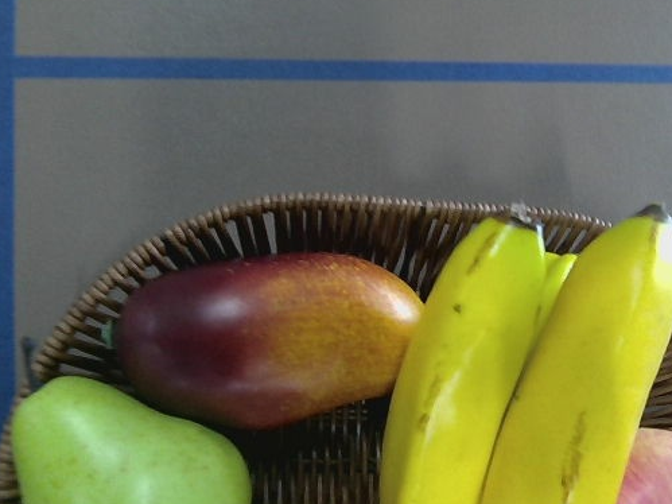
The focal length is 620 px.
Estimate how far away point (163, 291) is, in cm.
22.0
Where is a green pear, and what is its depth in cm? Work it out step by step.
Pixel: (138, 493)
Edge pixels: (20, 490), (251, 490)
Span in the image = 251 − 20 = 231 px
Actual span ≈ 7.5 cm
Distance from the camera = focal length × actual span / span in the image = 620 × 7.5 / 231 = 20.1 cm
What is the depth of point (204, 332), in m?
0.209
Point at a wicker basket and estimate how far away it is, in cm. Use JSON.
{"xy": [314, 466], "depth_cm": 27.2}
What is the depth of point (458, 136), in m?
0.307
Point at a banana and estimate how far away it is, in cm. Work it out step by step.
Pixel: (574, 413)
Edge pixels: (517, 390), (637, 426)
Span in the image = √((637 − 517)² + (426 − 390)²) = 125 px
Actual span ≈ 3.9 cm
Distance from the camera = focal length × actual span / span in the image = 620 × 3.9 / 125 = 19.3 cm
